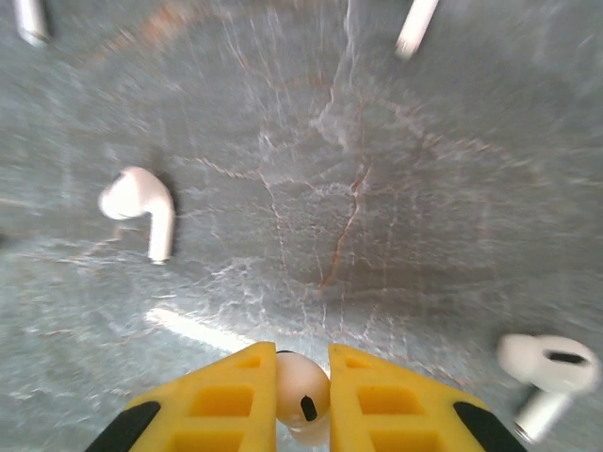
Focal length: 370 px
Check: the white earbud @ (301, 384) nearer than 3 cm to camera? Format: JSON
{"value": false}
camera-to-spot at (457, 156) minus camera-to-spot at (399, 373)? (in cm) Format: JSON
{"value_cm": 3.4}
How far is the spot at (245, 27) from me, looking through this camera? (in cm) Format: JSON
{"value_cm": 11.6}
Could you estimate how far the spot at (2, 197) is from the camera? (in cm) Format: JSON
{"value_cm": 14.3}
What's the range from the camera to the spot at (89, 384)? (in cm) Format: JSON
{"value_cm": 14.4}
What's the depth to the spot at (564, 122)? (in cm) Format: JSON
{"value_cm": 10.1}
The white earbud @ (301, 384) to the spot at (457, 156), how far? (in cm) Format: JSON
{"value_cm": 7.6}
